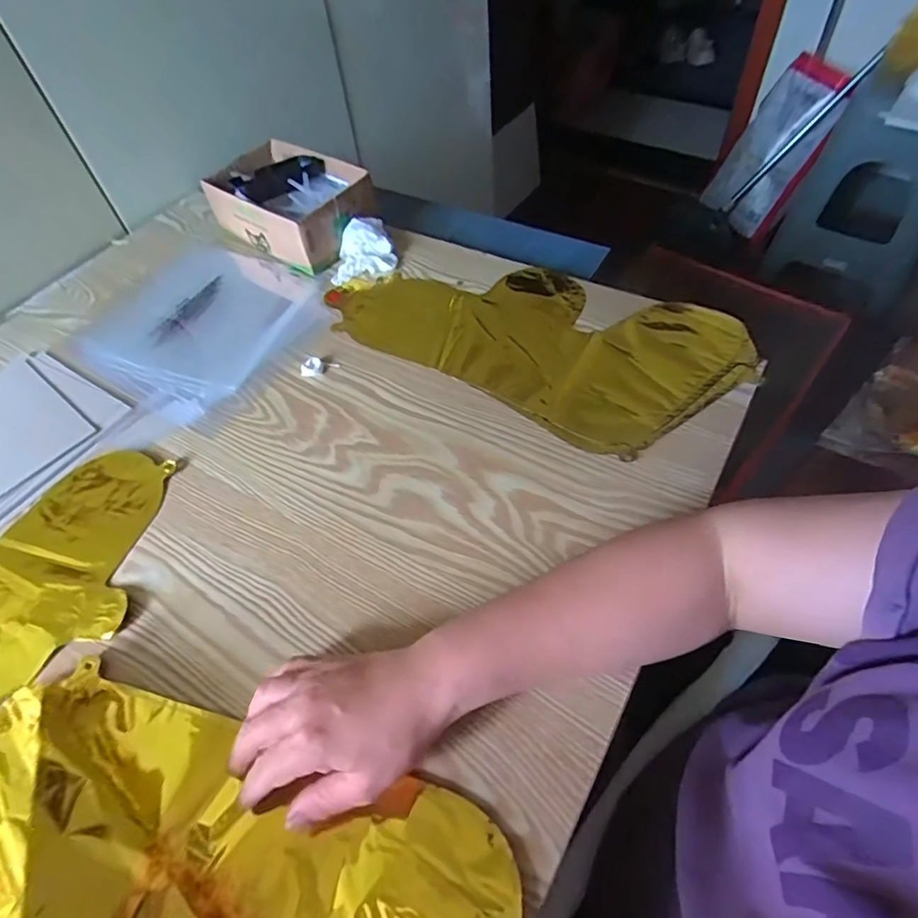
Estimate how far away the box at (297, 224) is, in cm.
69.7
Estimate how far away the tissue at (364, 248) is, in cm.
65.5
